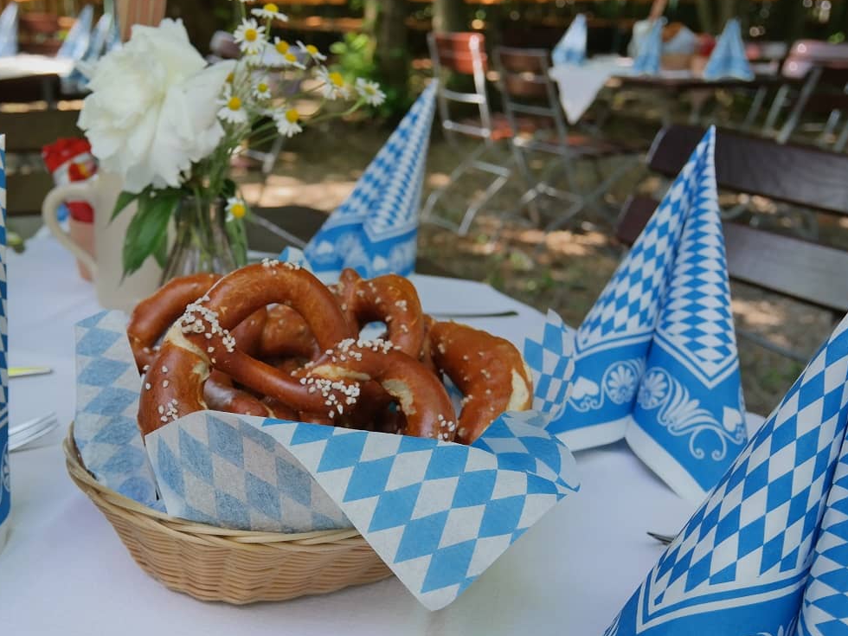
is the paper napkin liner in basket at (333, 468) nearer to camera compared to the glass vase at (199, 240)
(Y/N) Y
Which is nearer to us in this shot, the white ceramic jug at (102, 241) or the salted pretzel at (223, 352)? the salted pretzel
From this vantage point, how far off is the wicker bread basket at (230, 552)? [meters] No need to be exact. 0.71m
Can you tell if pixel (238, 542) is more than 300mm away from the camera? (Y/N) Y
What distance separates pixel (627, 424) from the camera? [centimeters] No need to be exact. 96cm
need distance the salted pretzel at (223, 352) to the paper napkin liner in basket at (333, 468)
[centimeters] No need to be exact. 14cm
